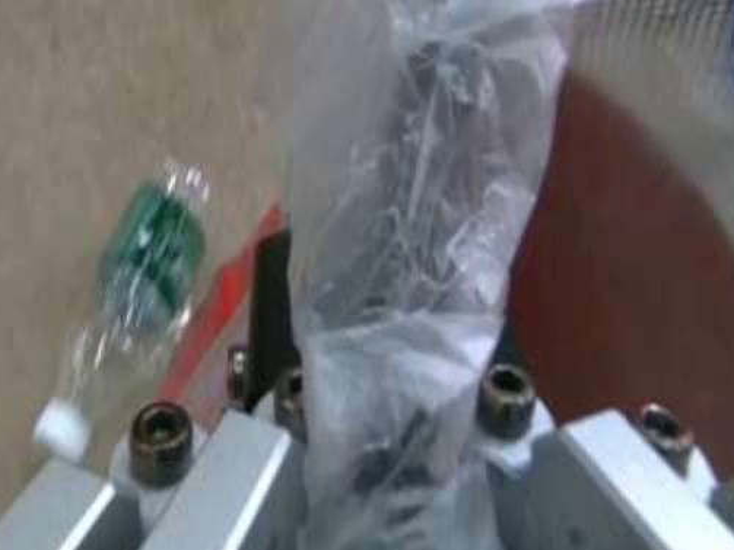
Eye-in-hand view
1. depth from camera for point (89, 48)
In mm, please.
547 mm, roughly.
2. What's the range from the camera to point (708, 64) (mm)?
That's 203 mm.
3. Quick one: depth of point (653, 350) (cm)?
Depth: 22.5 cm.
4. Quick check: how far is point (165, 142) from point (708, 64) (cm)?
It's about 43.1 cm.
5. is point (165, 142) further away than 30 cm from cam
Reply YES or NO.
YES
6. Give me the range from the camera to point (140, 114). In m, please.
Close to 0.548 m.
